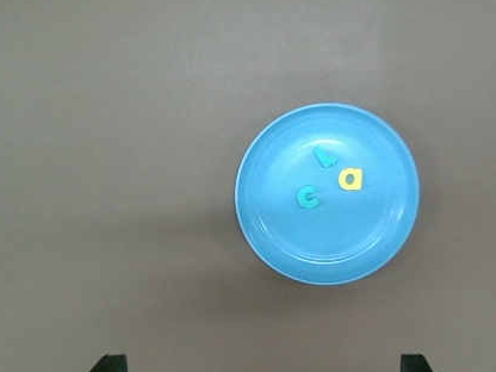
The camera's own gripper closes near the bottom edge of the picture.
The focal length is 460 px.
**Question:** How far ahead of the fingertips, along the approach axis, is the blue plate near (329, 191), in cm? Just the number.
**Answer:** 35.4

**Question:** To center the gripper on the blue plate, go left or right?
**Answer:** right

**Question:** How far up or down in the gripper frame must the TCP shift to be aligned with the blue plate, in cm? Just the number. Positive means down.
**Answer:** -3.0

